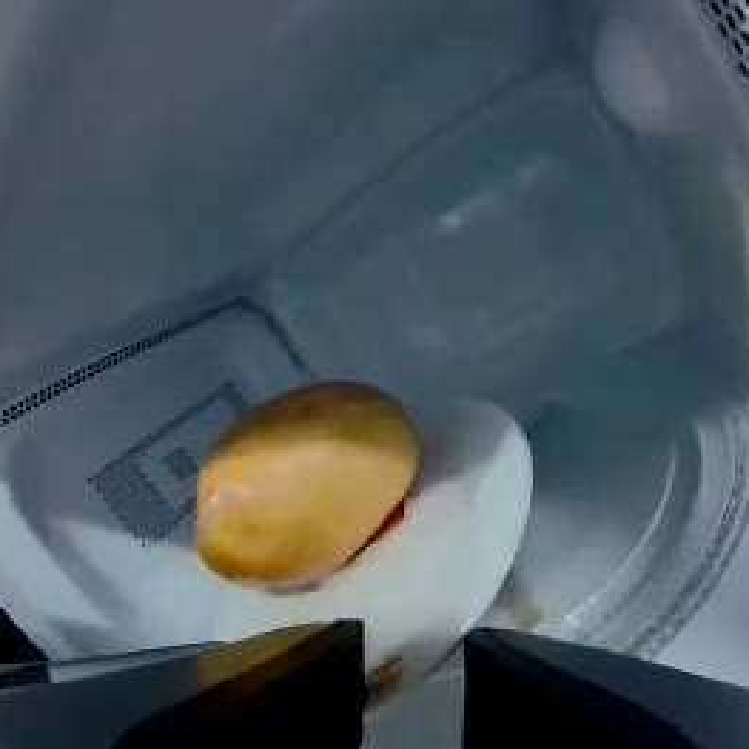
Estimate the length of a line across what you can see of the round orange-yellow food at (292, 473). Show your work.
Actual size ≈ 6.2 cm
Endpoints: (239, 420), (362, 543)
Size in pixels = √((362 - 239)² + (543 - 420)²) = 174 px
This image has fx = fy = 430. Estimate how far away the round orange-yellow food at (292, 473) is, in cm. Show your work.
Depth = focal length · actual size / size in pixels = 430 · 6.2 / 174 = 15.3 cm
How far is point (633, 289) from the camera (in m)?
0.26
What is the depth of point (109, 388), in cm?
22.9
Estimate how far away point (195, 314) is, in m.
0.29
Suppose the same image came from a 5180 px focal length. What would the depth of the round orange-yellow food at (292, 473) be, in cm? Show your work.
Depth = focal length · actual size / size in pixels = 5180 · 6.2 / 174 = 184.6 cm
